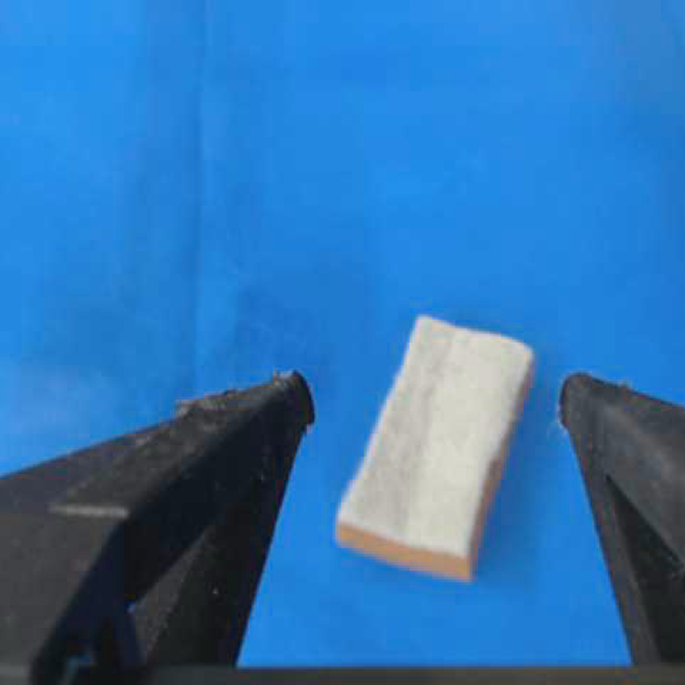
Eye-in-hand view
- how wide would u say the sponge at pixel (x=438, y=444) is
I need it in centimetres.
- Roughly 5.7 centimetres
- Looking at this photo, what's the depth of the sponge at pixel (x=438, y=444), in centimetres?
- Roughly 39.5 centimetres
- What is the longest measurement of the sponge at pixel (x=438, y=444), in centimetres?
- Roughly 11.1 centimetres
